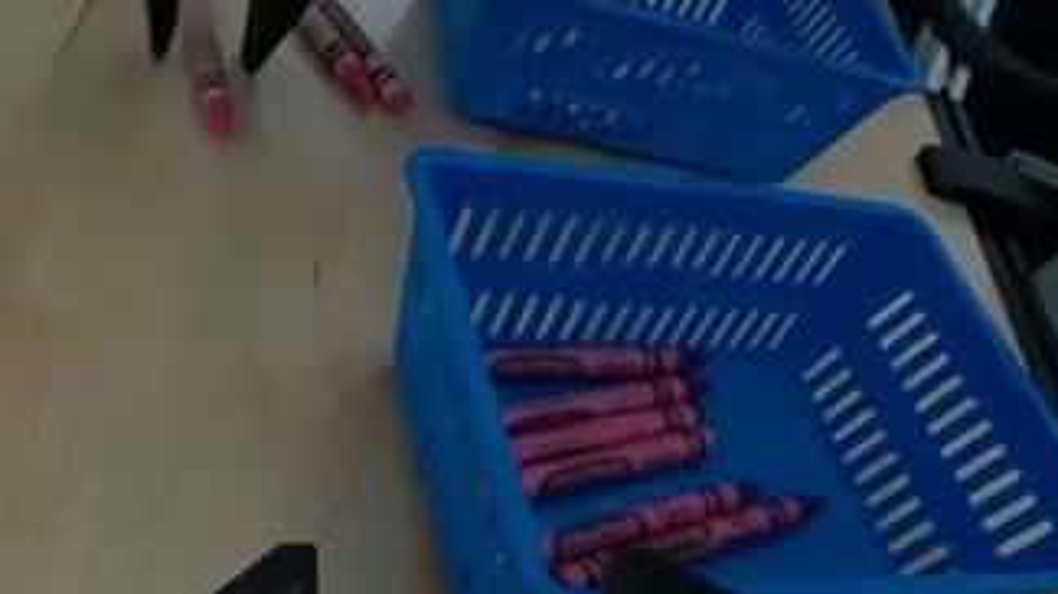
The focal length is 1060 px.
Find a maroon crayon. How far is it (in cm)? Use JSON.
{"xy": [520, 367], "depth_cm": 27.7}
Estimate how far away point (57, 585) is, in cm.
21.1
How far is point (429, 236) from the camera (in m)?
0.221
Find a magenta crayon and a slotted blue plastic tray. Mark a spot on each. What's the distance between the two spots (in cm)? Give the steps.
Magenta crayon: pixel (716, 500), depth ≈ 27.0 cm
Slotted blue plastic tray: pixel (876, 409), depth ≈ 29.0 cm
Difference in the image plane ≈ 5.6 cm
Depth difference = 29.0 - 27.0 = 2.0 cm
Distance = √(difference in the image plane² + depth difference²) = √(5.6² + 2.0²) = 5.9 cm
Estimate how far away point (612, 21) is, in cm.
30.7
